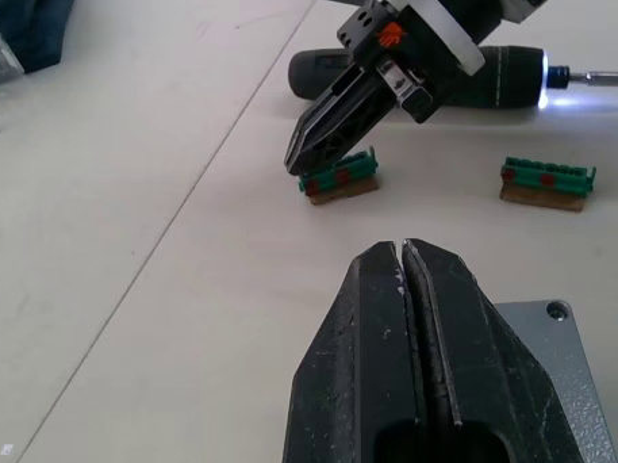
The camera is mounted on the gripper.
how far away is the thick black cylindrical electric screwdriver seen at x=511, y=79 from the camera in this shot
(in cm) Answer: Roughly 30.4 cm from the viewpoint.
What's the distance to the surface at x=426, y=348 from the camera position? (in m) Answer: Roughly 0.066 m from the viewpoint.
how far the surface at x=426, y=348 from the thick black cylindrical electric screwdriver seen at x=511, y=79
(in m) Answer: About 0.280 m, straight-line.
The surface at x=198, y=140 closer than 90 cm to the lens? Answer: Yep.
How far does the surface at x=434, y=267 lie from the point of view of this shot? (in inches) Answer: About 3.1 in from the camera.
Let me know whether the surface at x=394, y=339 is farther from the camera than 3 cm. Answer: Yep.
